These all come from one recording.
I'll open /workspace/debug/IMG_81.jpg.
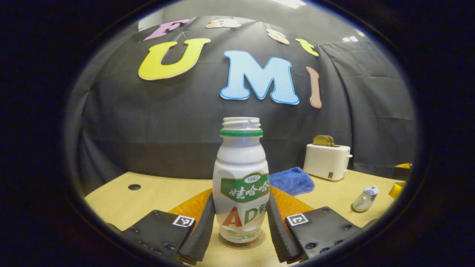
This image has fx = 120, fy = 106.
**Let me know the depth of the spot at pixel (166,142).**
approx. 0.417 m

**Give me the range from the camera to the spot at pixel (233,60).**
approx. 0.459 m

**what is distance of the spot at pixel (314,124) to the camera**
approx. 0.565 m

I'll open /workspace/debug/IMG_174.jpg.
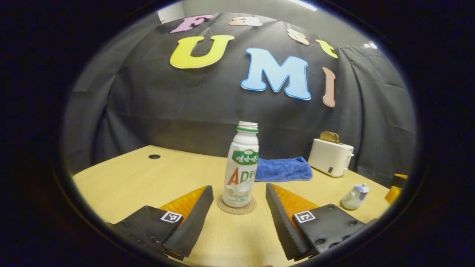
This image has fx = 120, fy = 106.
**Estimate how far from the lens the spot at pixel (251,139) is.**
approx. 0.193 m

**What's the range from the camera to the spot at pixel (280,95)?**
approx. 0.528 m

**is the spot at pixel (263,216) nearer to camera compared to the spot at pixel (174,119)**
yes

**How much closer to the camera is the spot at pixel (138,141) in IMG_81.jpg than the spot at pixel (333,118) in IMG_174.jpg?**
0.168 m

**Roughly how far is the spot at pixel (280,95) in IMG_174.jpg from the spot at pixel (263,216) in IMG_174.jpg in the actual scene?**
approx. 0.560 m

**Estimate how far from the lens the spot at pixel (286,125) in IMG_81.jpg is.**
approx. 0.521 m

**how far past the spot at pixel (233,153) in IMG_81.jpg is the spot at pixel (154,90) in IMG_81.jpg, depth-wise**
approx. 0.295 m

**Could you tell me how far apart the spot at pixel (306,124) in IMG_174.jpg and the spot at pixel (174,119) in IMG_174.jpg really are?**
approx. 0.680 m

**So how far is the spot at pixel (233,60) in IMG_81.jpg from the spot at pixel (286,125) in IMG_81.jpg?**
approx. 0.433 m

